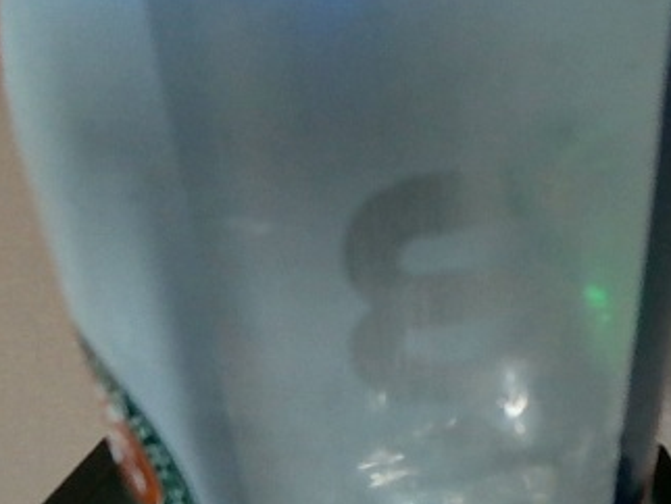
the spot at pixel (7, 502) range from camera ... 22.8 centimetres
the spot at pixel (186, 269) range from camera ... 11.6 centimetres
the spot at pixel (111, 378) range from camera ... 12.7 centimetres
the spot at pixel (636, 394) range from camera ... 13.5 centimetres
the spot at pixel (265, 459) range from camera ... 12.5 centimetres
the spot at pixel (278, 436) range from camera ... 12.4 centimetres
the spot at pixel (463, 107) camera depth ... 10.6 centimetres
